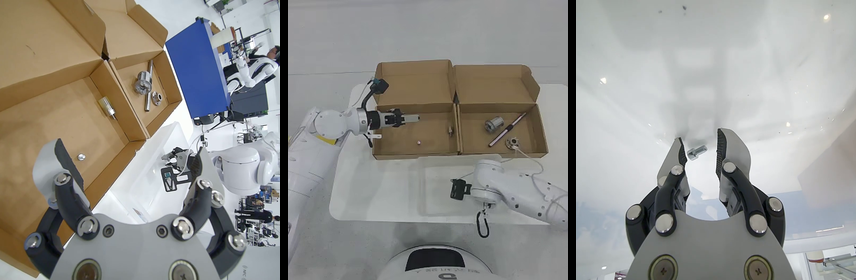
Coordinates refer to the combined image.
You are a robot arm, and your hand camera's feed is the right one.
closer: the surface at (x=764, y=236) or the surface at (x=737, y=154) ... the surface at (x=764, y=236)
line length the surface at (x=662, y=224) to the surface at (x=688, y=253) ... 0.017 metres
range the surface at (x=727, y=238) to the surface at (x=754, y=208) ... 0.019 metres
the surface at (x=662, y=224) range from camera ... 0.058 metres
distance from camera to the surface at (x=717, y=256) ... 0.051 metres
